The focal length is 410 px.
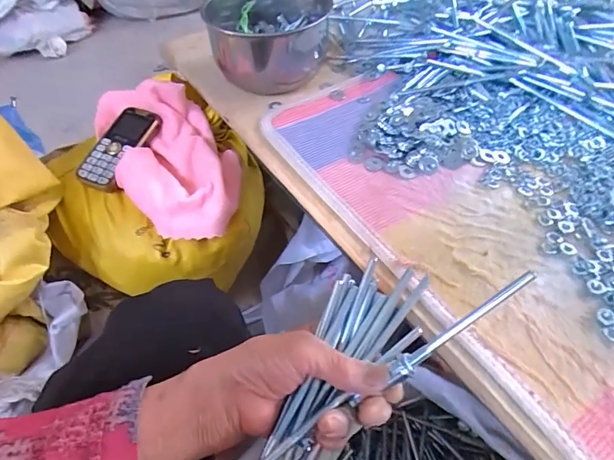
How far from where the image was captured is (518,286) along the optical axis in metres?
0.253

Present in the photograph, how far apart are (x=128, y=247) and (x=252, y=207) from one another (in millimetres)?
160

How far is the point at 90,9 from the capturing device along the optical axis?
1625mm

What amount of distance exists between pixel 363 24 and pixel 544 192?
16.96 inches

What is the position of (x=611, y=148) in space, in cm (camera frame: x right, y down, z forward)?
(33.1, -8.9, 45.5)

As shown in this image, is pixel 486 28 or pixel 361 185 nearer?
pixel 361 185

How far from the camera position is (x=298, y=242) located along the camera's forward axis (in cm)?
60.0

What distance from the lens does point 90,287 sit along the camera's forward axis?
0.547 m

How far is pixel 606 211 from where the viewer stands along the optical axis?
40.0 cm

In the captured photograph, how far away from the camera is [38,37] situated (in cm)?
139.2

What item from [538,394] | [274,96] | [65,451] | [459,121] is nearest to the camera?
[65,451]

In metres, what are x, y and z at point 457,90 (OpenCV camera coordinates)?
(0.190, -0.176, 0.520)

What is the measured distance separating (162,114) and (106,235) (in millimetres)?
175

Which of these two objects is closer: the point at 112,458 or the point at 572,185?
the point at 112,458

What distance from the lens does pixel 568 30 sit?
611mm

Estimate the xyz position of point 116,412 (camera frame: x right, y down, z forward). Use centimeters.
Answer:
(-13.3, 12.8, 28.3)

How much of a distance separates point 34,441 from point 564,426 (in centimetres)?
36.2

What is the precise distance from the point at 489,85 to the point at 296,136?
10.30 inches

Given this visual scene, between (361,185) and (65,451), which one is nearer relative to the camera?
(65,451)

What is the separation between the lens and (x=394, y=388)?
0.275m

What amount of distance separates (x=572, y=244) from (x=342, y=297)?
0.763 ft

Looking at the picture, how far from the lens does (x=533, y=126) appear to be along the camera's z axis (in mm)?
480

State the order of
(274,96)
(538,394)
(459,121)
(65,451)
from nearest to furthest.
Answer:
(65,451)
(538,394)
(459,121)
(274,96)
